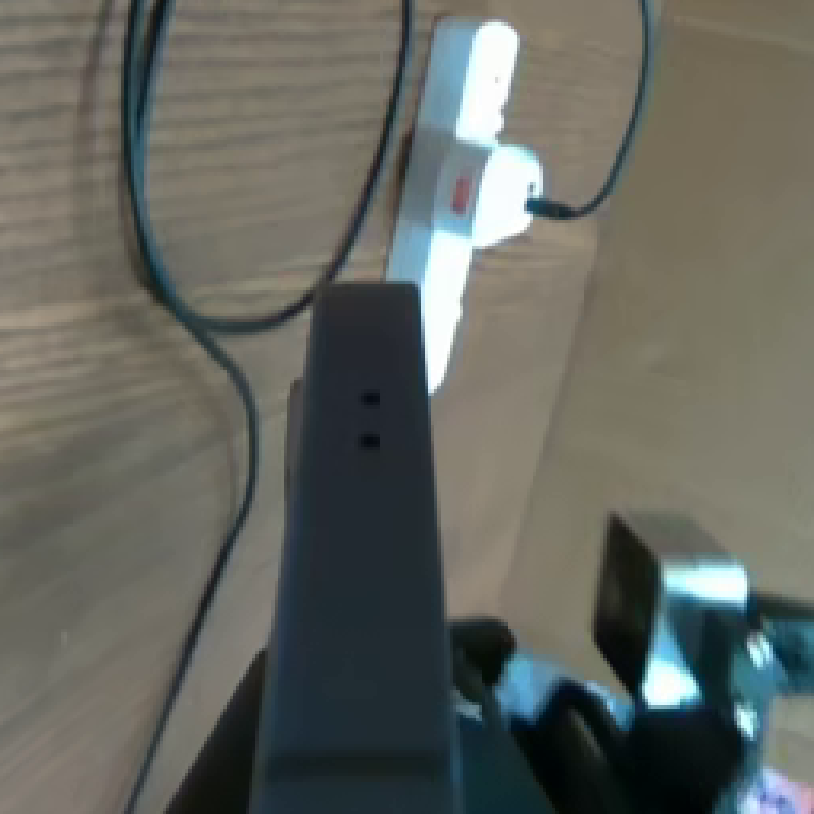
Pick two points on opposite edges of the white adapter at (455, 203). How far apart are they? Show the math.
True size ≈ 6.5 cm
Opposite edges: (404, 194), (529, 217)
Size in the image = √((529 − 404)² + (217 − 194)²) = 127 px
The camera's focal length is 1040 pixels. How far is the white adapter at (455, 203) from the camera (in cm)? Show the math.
Depth = focal length × true size ÷ size in the image = 1040 × 6.5 ÷ 127 = 53.2 cm
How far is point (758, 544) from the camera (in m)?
0.884
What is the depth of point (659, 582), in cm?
25.7
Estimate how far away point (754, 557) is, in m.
0.887
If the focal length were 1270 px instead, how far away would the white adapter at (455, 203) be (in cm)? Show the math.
Depth = focal length × true size ÷ size in the image = 1270 × 6.5 ÷ 127 = 65.0 cm
